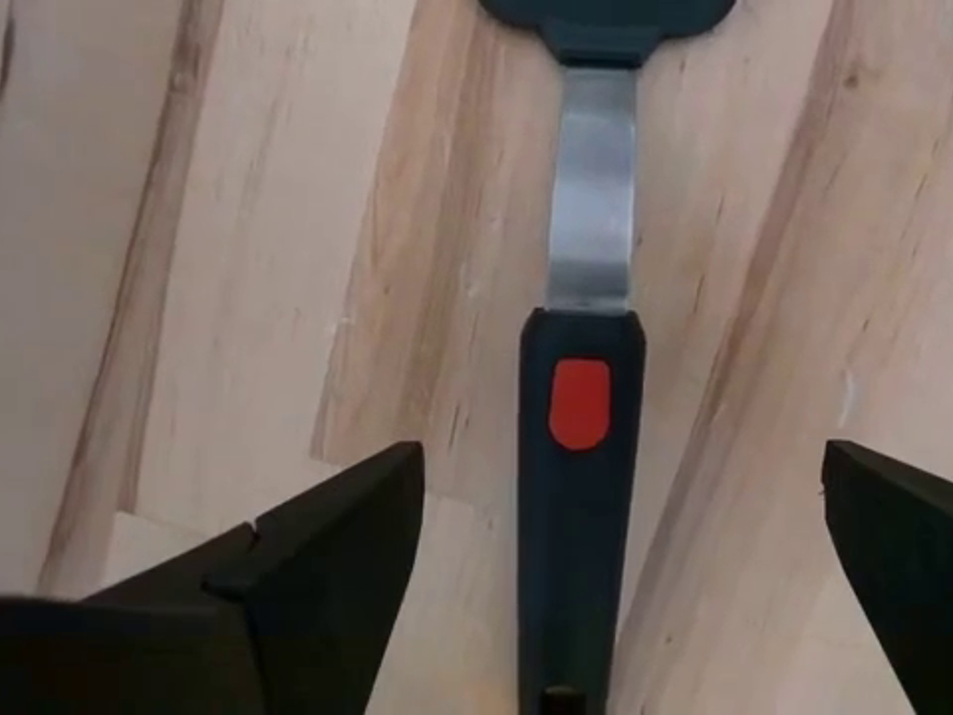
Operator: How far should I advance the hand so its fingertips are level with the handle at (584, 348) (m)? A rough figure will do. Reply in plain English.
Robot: The fingertips would draw level with the handle at (584, 348) after a forward move of 0.03 m.
